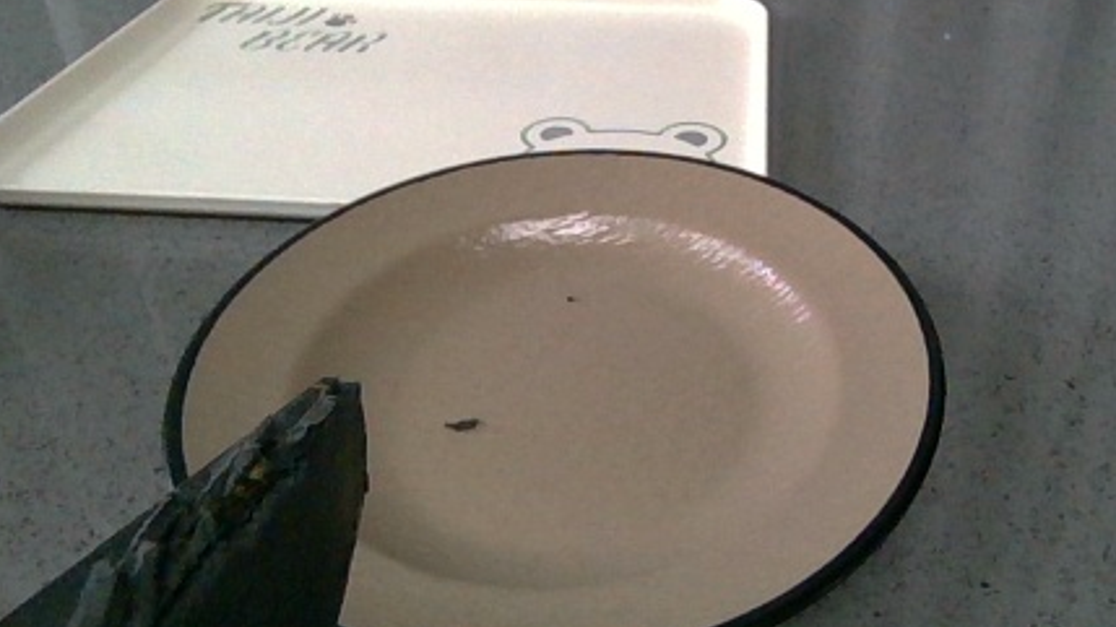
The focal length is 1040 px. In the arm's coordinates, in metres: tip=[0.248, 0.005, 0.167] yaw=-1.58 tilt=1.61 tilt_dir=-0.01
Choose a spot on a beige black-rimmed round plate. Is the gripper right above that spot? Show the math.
Beige black-rimmed round plate: at (654, 381)
Going straight down, the gripper lands: below the picture
Error right in the picture ≈ -0.022 m
Error up in the picture ≈ 0.195 m
Picture right, in the arm's axes = (cos(yaw), sin(yaw)) = (cos(-1.58), sin(-1.58)) = (-0.009, -1.000)
Picture up, in the arm's axes = (-sin(yaw), cos(yaw)) = (1.000, -0.009)
Move = error right × picture right + error up × picture up = -0.022 × (-0.009, -1.000) + 0.195 × (1.000, -0.009) = (0.195, 0.020) m
New position = tip + move = (0.248, 0.005) + (0.195, 0.020) = (0.443, 0.025) m
Distance to move = √(0.195² + 0.020²) = 0.196 m
Lined up (within 0.02 m)? 0.196 ≥ 0.02, so no
